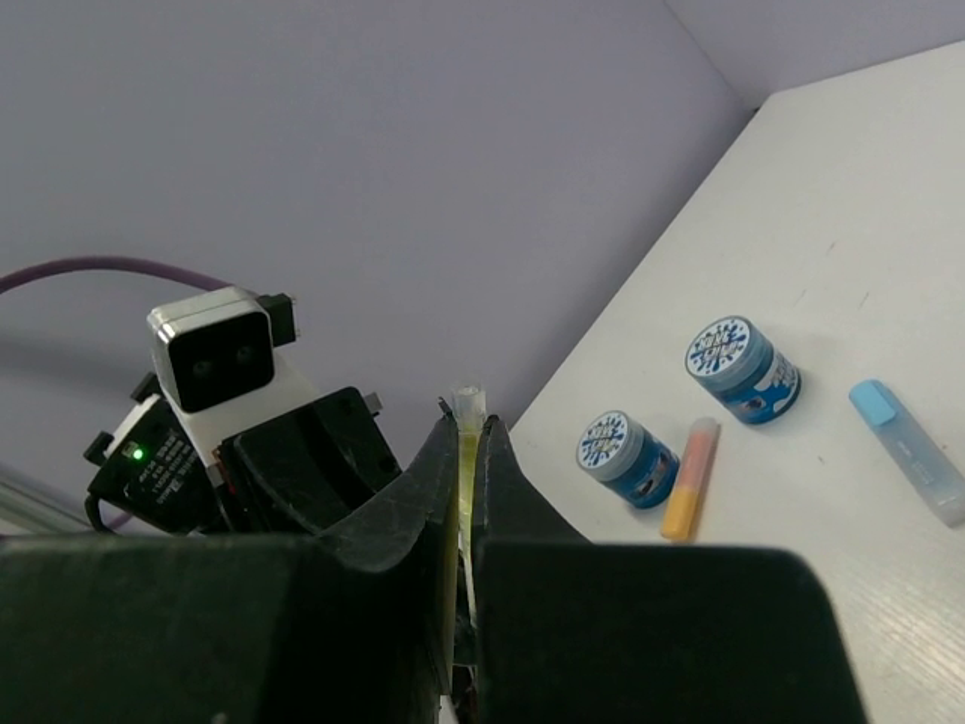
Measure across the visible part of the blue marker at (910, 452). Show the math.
Real size ~ 2.5 cm
Endpoints: (897, 463), (930, 438)
Size in pixels = sqrt((930 - 897)**2 + (463 - 438)**2) = 41 px
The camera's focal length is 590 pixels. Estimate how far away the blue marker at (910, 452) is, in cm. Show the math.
Distance = focal length * real size / size in pixels = 590 * 2.5 / 41 = 36.0 cm
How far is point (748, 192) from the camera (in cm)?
72.1
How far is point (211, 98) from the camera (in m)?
0.66
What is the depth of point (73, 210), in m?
0.64
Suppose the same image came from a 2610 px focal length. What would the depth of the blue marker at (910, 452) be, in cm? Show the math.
Distance = focal length * real size / size in pixels = 2610 * 2.5 / 41 = 159.1 cm
